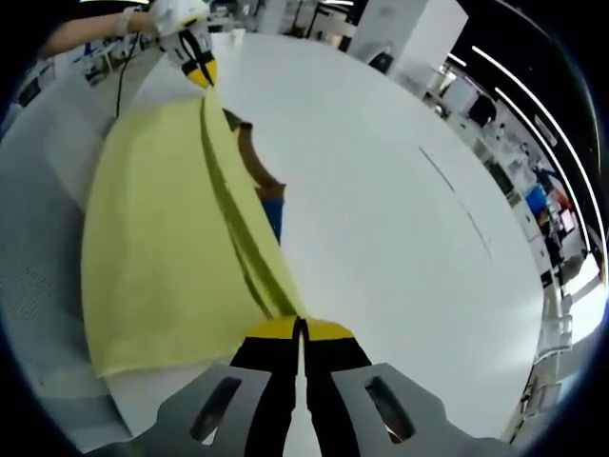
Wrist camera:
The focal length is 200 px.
Operator: How far would I have to move to get from the garment at (162, 248) to the template at (259, 186) in a straight line?
A. 4in
B. 6in
Robot: A.
Operator: So how far away from us is the garment at (162, 248) in this picture?
A. 3in
B. 8in
C. 2in
D. 5in
Robot: D.
Operator: The template at (259, 186) and the surface at (392, 78): how much farther off is the second one?
A. 33in
B. 23in
C. 47in
D. 67in
Robot: D.
Operator: Give me the depth of the surface at (343, 269).
A. 3in
B. 2in
C. 7in
D. 14in
Robot: C.
Operator: please estimate depth for the surface at (406, 188)
A. 10in
B. 22in
Robot: A.
